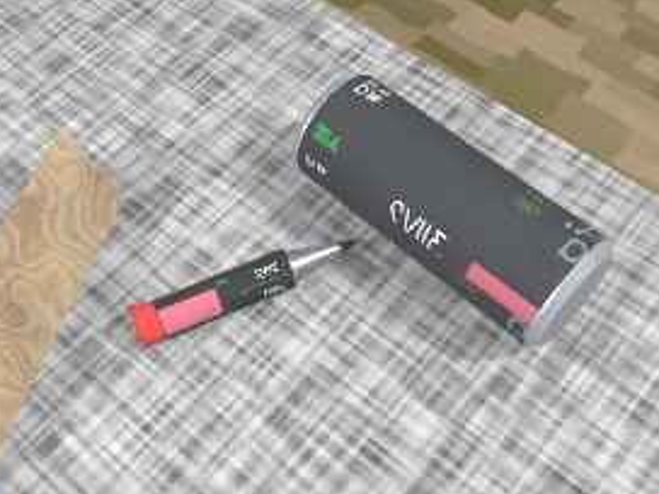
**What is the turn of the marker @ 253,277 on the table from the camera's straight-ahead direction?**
62°

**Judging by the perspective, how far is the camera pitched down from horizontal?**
58°

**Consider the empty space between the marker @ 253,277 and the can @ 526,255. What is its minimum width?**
0.9 centimetres

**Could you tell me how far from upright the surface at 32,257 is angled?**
27°

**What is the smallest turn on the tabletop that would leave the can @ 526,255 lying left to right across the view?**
43°

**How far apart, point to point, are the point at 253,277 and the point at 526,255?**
11.1 centimetres

